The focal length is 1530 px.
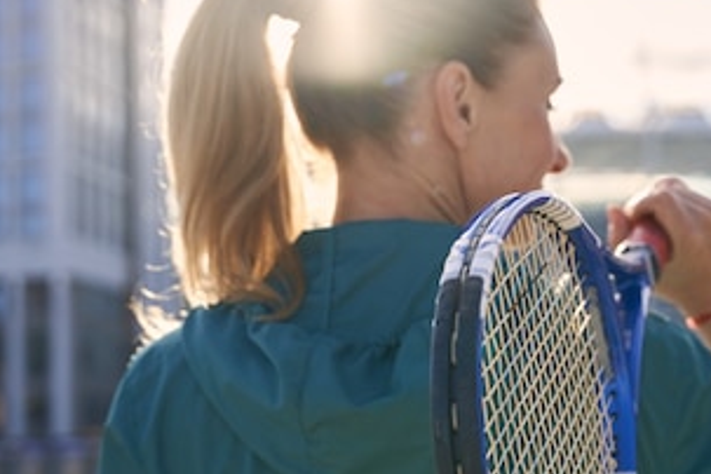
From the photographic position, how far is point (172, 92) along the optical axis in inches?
70.7

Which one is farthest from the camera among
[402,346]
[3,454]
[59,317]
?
[59,317]

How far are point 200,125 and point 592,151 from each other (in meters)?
70.5

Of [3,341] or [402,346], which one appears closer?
[402,346]

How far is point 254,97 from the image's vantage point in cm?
171

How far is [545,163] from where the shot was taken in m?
1.69

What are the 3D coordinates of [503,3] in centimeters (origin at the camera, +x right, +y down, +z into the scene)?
(15, -24, 160)

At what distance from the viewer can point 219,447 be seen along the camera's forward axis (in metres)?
1.54

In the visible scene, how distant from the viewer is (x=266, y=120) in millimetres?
1711

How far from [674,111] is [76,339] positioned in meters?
30.6

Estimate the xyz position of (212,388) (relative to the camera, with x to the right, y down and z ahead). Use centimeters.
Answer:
(-14, 15, 153)

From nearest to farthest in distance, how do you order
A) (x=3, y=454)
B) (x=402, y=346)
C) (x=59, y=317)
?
(x=402, y=346) → (x=3, y=454) → (x=59, y=317)

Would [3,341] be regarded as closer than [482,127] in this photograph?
No

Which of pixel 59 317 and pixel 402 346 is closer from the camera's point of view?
pixel 402 346

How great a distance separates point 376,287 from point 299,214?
240 millimetres

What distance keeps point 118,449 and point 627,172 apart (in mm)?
70041

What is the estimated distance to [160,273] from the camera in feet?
8.44

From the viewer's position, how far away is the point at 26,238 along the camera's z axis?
243 feet

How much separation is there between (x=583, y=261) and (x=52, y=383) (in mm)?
73856

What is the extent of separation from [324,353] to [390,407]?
0.32 feet

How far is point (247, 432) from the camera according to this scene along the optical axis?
4.91 ft

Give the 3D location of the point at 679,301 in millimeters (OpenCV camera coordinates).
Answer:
(402, 80, 1881)

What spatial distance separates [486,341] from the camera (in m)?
1.34
